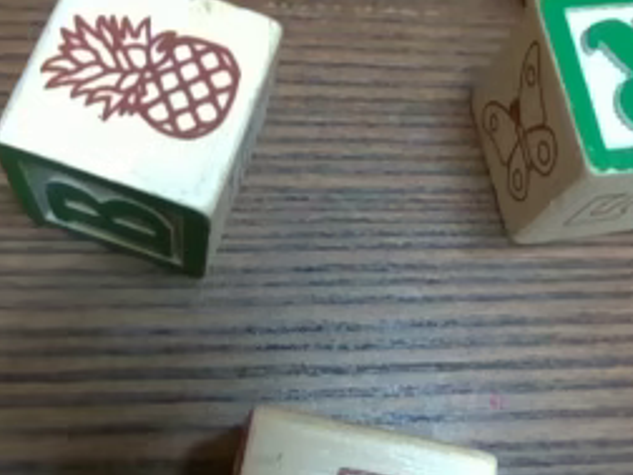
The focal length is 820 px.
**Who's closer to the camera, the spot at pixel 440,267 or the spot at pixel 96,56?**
the spot at pixel 96,56

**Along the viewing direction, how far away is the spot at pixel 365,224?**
~14.1 cm

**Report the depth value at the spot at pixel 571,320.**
~14.0 cm

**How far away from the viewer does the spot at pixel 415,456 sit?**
~9.7 cm

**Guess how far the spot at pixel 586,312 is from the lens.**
~14.1 cm

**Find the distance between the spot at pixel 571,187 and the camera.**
~11.9 cm

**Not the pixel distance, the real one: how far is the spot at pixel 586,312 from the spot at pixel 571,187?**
~3.1 cm

